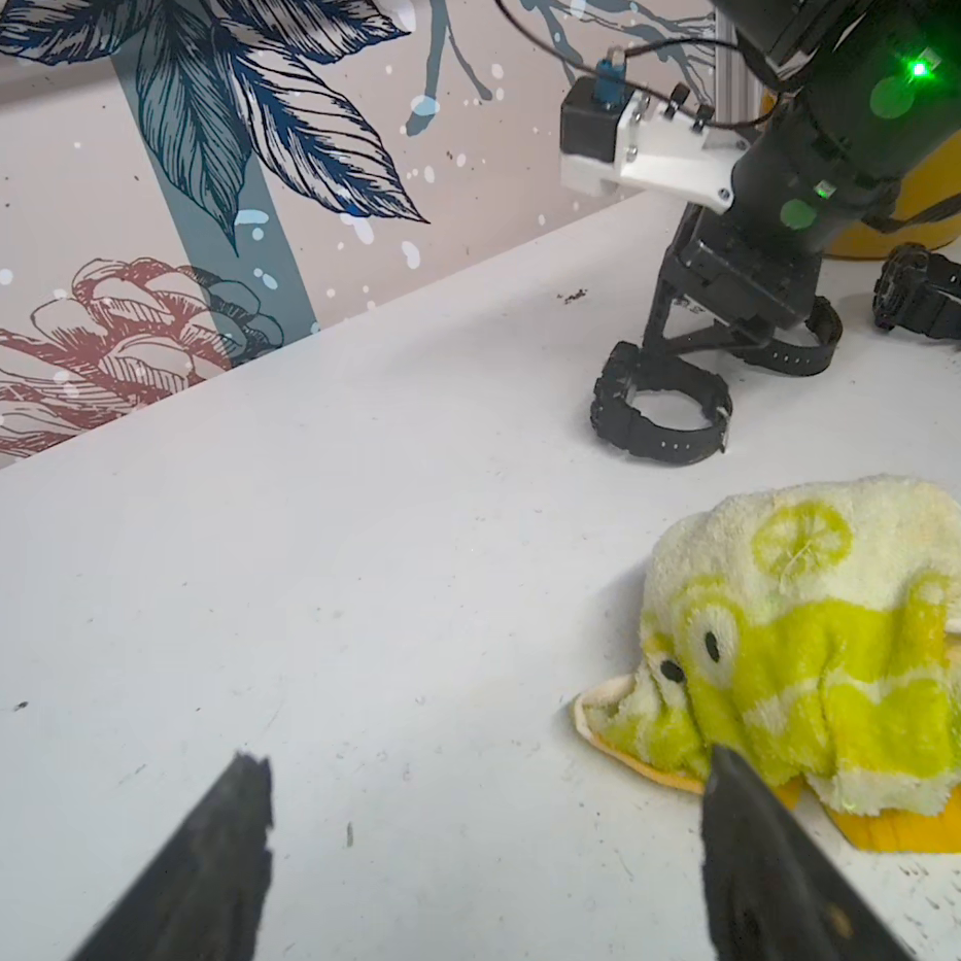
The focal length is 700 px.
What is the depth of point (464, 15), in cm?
66.2
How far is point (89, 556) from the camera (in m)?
0.427
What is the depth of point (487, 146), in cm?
71.7
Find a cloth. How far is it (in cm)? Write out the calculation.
Location: (865, 644)
Endpoints: (836, 810), (892, 478)
Apparent span = √((892 − 836)² + (810 − 478)²) = 337 px
Physical span ≈ 10.1 cm
Distance = focal length × physical span ÷ apparent span = 700 × 10.1 ÷ 337 = 21.0 cm
